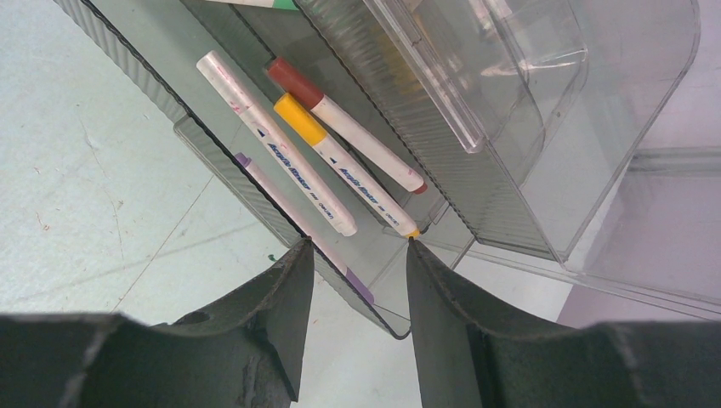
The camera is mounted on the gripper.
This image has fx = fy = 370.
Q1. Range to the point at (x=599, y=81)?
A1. roughly 24.9 cm

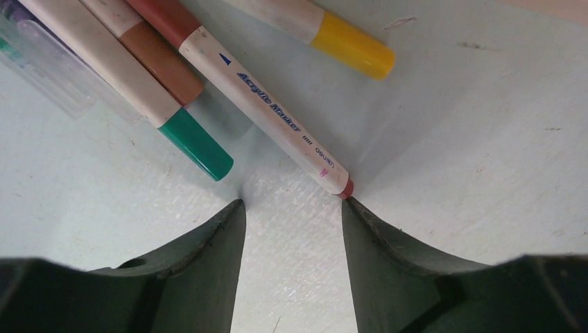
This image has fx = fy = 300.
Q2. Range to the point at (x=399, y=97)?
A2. roughly 12.4 cm

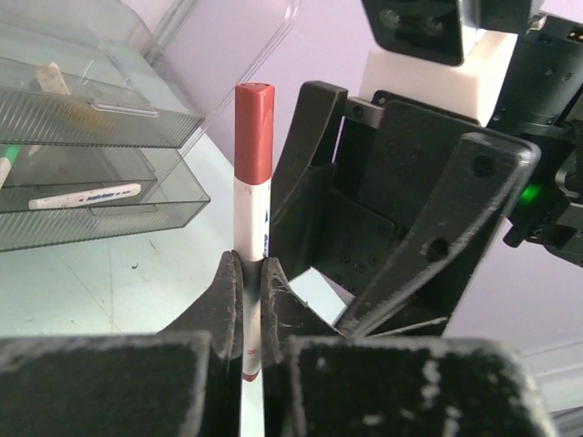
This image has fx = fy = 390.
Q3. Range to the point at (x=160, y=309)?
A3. roughly 41.7 cm

